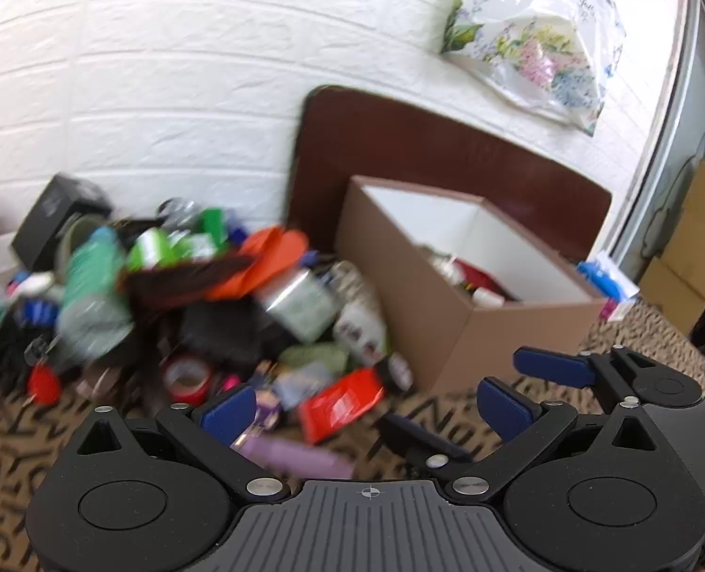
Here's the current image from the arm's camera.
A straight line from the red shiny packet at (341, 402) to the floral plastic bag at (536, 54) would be sixty-one centimetres long.
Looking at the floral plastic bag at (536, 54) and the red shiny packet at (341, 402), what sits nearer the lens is the red shiny packet.
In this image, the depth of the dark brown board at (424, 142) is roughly fifty centimetres.
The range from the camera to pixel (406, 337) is thirty-six centimetres.
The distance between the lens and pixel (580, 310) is thirty-five centimetres.
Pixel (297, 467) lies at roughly twenty-four centimetres from the camera.
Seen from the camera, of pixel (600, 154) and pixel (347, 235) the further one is pixel (600, 154).
